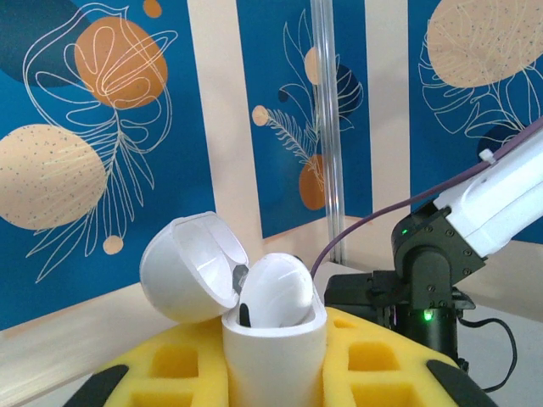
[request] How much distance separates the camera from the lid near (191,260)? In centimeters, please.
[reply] 6.6
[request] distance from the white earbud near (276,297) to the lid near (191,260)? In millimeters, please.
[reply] 19
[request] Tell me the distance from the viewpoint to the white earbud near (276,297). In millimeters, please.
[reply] 68
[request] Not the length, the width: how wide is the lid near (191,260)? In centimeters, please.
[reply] 2.0
